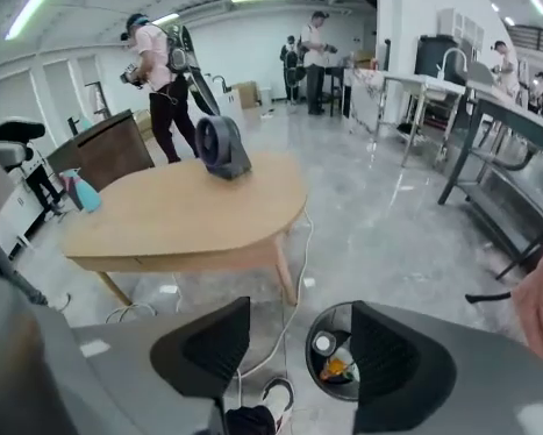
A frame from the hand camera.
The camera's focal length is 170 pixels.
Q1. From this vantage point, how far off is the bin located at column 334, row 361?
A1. 0.434 metres

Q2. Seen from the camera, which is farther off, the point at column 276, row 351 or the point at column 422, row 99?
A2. the point at column 422, row 99

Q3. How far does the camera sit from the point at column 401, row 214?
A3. 0.906 metres

